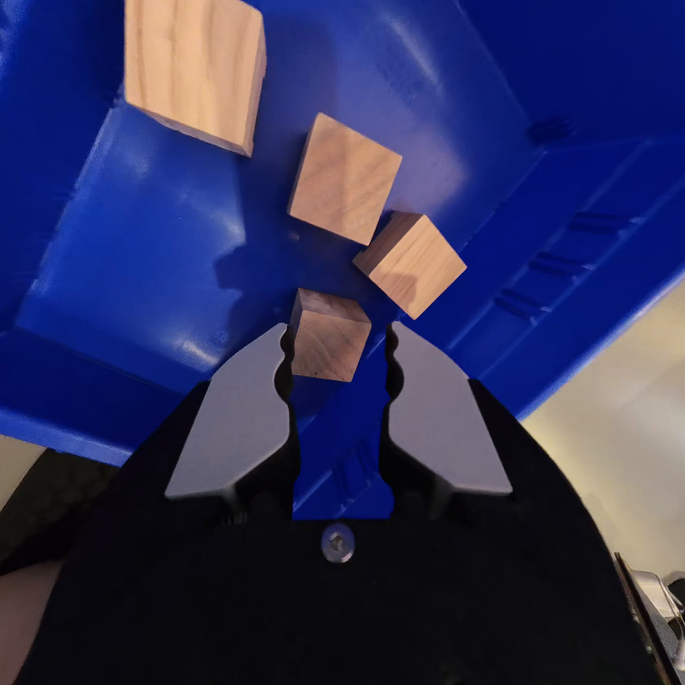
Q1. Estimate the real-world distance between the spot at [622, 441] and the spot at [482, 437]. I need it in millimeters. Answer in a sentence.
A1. It comes to 491mm.

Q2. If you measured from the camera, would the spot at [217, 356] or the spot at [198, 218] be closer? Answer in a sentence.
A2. That would be the spot at [198, 218].

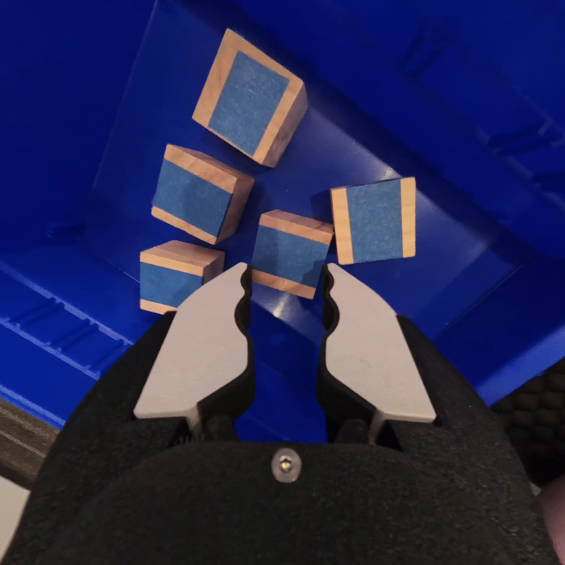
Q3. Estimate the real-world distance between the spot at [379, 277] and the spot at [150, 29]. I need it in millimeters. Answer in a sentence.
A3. It comes to 199mm.

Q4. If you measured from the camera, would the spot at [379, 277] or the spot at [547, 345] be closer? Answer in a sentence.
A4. That would be the spot at [547, 345].

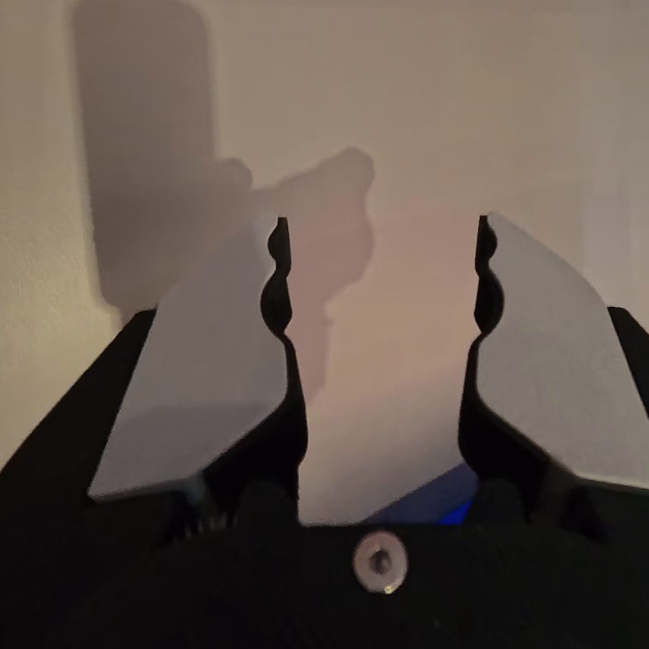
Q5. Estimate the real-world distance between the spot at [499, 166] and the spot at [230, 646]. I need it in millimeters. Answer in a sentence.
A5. It comes to 267mm.

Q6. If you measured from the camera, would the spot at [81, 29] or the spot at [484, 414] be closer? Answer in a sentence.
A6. That would be the spot at [484, 414].

